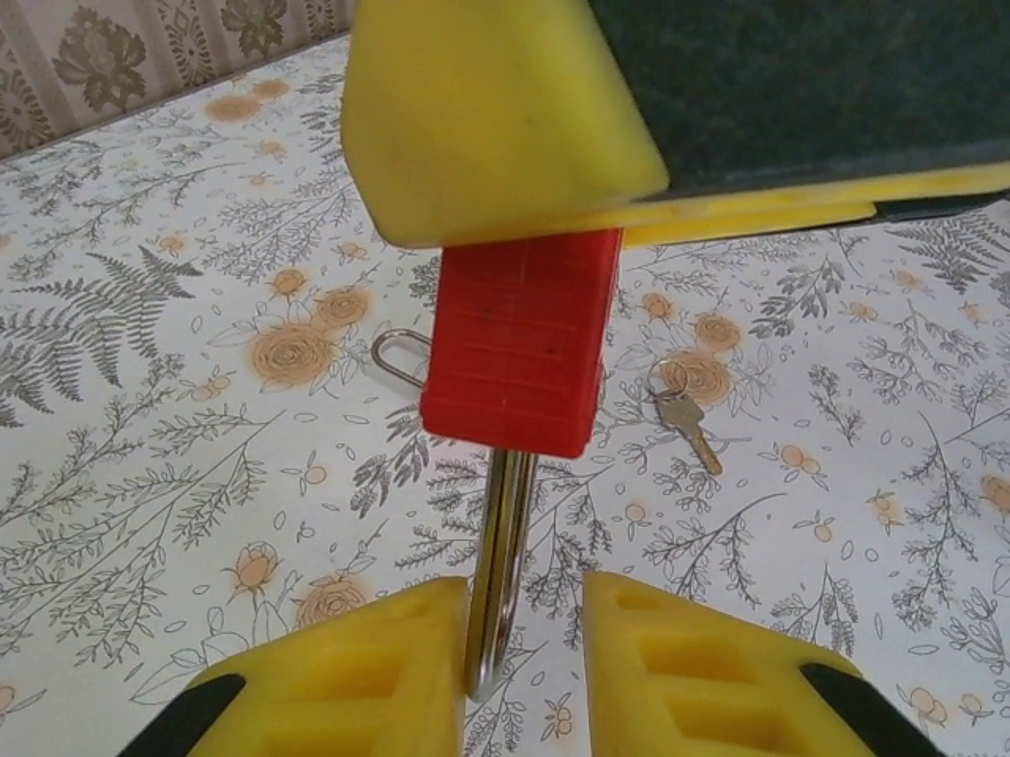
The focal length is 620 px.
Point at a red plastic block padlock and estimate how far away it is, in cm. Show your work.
Location: (521, 306)
Edge pixels: (436, 321), (601, 345)
Size in the image = √((601 - 436)² + (345 - 321)²) = 167 px
Actual size ≈ 1.9 cm
Distance = focal length × actual size / size in the image = 620 × 1.9 / 167 = 7.1 cm
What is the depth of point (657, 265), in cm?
40.1
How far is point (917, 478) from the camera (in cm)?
31.2
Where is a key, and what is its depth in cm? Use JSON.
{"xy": [682, 413], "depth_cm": 32.4}
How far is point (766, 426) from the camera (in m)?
0.325
